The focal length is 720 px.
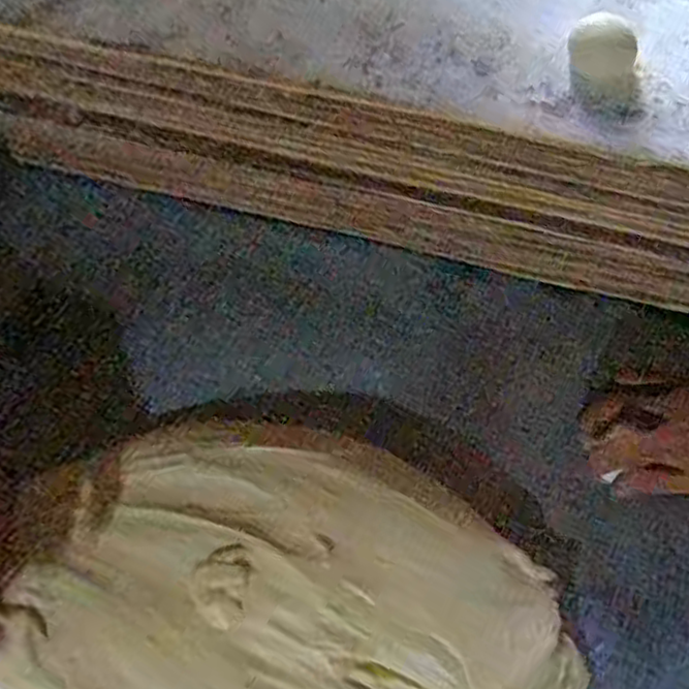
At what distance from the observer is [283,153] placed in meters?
0.526

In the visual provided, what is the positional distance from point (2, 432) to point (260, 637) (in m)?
0.230

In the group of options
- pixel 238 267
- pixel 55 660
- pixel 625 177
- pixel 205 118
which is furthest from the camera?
pixel 238 267

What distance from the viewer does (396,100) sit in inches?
17.11

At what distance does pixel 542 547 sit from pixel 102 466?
0.971 ft

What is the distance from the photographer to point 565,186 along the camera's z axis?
0.449m

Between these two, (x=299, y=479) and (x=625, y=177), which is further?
(x=299, y=479)

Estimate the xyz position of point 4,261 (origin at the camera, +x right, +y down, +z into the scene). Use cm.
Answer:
(-24.7, -6.8, 59.3)

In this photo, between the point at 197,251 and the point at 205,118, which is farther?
the point at 197,251

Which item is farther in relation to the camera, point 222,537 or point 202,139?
point 202,139

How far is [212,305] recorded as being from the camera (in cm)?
58.8

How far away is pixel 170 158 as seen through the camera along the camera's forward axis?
0.580 metres

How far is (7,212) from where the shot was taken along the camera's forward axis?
59.8 centimetres

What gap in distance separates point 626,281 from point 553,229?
0.075 metres

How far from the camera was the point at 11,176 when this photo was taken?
0.602 m

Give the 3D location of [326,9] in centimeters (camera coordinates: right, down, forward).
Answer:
(-1.1, -22.5, 46.6)

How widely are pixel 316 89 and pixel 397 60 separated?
0.180 feet

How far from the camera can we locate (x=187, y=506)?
491 millimetres

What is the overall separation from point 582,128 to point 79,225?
1.307ft

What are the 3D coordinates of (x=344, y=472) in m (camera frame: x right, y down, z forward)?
(0.004, 0.078, 0.478)

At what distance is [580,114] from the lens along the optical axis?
410 millimetres

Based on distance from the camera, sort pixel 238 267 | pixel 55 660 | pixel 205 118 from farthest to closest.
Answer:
pixel 238 267 > pixel 205 118 > pixel 55 660

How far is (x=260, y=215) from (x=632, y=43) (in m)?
0.318
